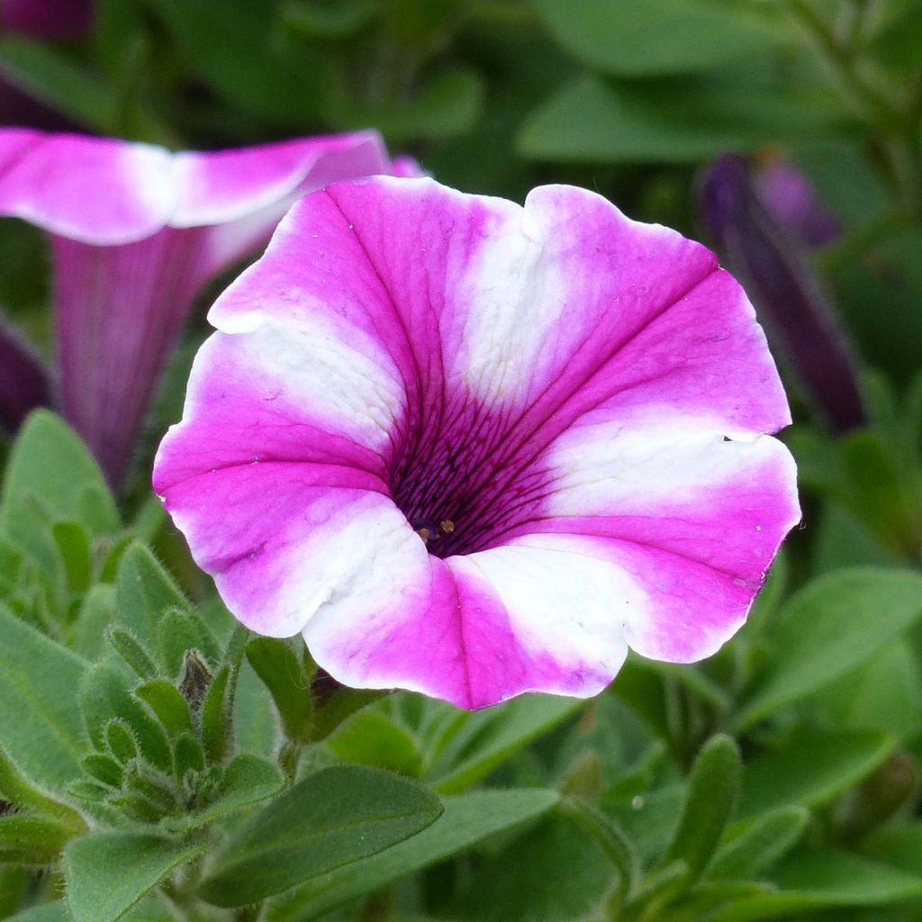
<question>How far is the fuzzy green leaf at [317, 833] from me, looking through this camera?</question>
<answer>6.7 in.</answer>
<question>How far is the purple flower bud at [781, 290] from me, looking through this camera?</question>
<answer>10.5 in.</answer>
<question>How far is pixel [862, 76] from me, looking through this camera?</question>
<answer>11.7 in.</answer>
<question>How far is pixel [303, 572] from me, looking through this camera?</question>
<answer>6.0 in.</answer>
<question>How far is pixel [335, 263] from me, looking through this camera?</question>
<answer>6.3 in.</answer>
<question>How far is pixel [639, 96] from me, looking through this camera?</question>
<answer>11.8 in.</answer>
